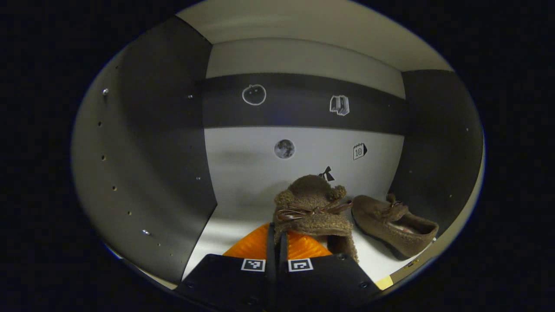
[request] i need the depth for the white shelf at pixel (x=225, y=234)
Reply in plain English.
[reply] 218 mm or so.
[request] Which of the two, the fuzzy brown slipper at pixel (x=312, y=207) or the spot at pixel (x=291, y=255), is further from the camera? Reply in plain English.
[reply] It would be the fuzzy brown slipper at pixel (x=312, y=207).
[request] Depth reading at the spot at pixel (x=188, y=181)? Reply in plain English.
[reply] I'd estimate 195 mm.
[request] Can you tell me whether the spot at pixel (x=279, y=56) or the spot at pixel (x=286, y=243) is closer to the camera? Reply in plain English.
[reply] The closer one is the spot at pixel (x=286, y=243).
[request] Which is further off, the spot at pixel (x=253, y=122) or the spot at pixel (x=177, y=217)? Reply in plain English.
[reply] That would be the spot at pixel (x=253, y=122).
